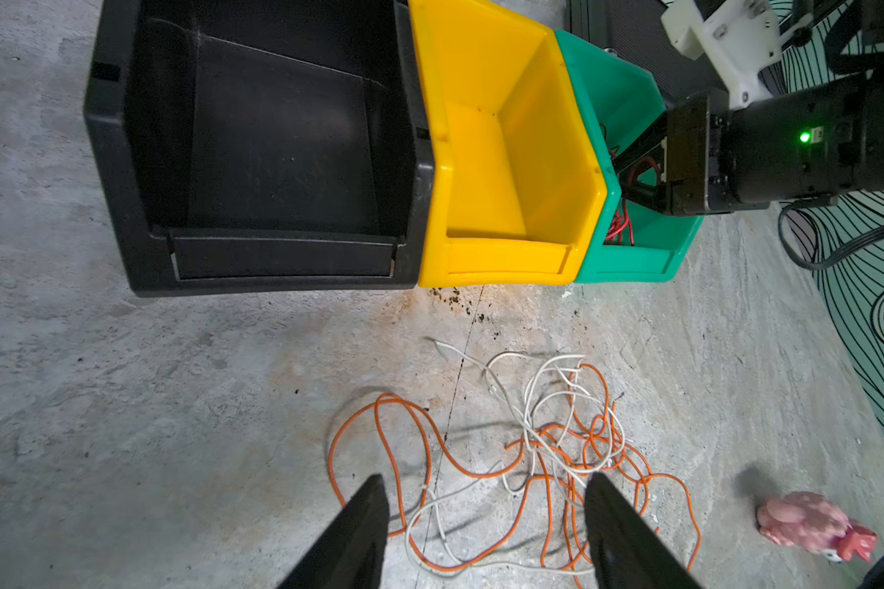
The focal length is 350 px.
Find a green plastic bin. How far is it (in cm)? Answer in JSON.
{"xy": [618, 100], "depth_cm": 33.7}
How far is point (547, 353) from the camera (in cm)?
26.2
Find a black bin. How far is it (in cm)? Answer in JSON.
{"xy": [254, 106], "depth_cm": 21.6}
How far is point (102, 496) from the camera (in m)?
0.14
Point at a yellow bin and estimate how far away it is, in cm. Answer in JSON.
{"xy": [518, 192], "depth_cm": 29.5}
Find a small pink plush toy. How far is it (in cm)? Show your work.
Location: (800, 519)
Edge pixels: (809, 550), (825, 498)
Span in the image = sqrt((825 - 809)^2 + (550 - 498)^2) = 54 px
Physical span ≈ 4.0 cm
Distance = focal length * physical span / span in the image = 350 * 4.0 / 54 = 25.9 cm
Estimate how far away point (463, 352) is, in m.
0.23
